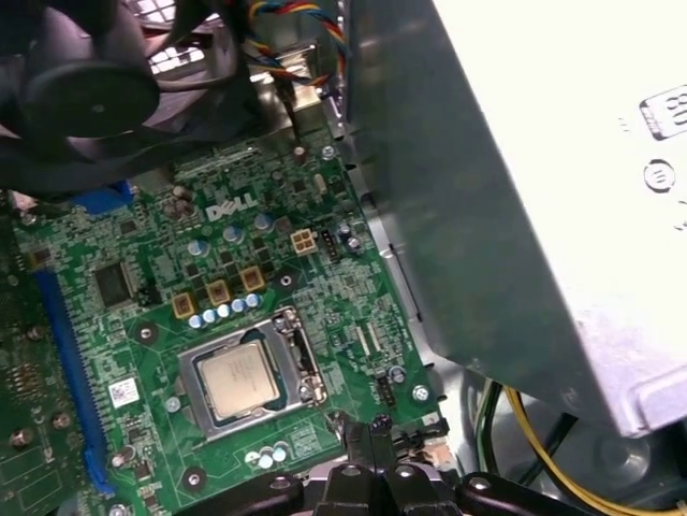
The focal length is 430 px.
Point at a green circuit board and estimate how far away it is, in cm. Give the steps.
Pixel: (136, 266)
Opposite edges: (87, 372), (384, 264)
Apparent size = sqrt((384 - 87)^2 + (372 - 264)^2) = 316 px
Actual size: about 15.9 cm
Depth = focal length * actual size / apparent size = 430 * 15.9 / 316 = 21.6 cm
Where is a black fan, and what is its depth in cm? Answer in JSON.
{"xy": [89, 118], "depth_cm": 12.9}
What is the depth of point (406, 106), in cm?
12.3
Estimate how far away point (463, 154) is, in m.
0.096
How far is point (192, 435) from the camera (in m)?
0.208
